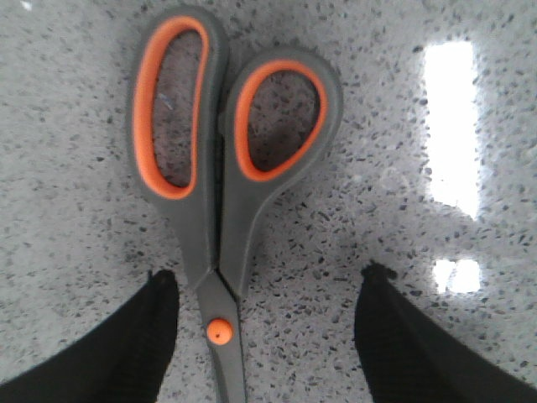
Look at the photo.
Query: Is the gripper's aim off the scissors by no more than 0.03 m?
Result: Yes
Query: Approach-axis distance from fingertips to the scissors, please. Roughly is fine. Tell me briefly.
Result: Along the tool axis, the scissors sits beyond the tool tip by 0.04 m.
